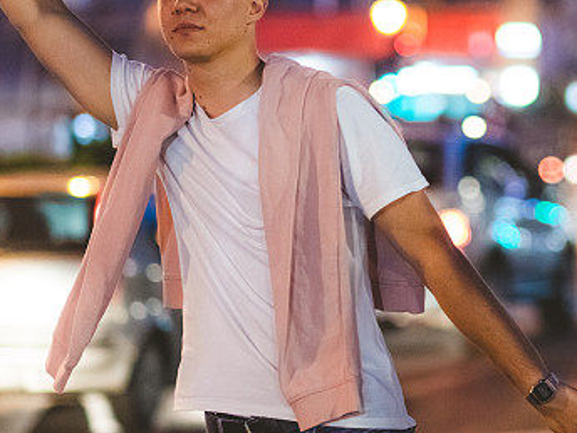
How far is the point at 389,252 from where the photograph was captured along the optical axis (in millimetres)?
3730

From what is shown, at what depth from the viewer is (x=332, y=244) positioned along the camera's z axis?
359 cm

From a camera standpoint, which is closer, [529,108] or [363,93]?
[363,93]

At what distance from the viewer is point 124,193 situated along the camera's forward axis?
373 centimetres

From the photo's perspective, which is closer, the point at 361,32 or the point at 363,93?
the point at 363,93

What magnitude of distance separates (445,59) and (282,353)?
185 feet

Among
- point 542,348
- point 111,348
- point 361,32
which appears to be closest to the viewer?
point 111,348

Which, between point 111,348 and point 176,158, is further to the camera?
point 111,348

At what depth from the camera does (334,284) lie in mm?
3573

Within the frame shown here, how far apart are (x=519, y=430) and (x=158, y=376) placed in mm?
2287

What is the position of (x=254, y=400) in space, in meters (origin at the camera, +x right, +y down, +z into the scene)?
(-0.06, 0.35, 3.59)

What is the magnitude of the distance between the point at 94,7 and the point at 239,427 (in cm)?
5523

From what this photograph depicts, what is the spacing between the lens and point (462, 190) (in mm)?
16680

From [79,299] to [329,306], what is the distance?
53 cm

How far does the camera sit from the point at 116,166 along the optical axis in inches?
149

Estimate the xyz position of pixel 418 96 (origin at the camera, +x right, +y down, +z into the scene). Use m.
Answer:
(2.40, -2.22, 35.08)

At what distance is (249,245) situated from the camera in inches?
143

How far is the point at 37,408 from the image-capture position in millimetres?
13249

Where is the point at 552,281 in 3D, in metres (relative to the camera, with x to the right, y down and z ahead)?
(2.61, 0.64, 18.64)

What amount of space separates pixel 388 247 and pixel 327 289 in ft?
0.69

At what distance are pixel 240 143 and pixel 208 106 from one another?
0.13m

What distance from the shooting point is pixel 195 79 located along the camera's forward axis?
380 cm

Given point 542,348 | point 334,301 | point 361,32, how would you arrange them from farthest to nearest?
point 361,32
point 542,348
point 334,301
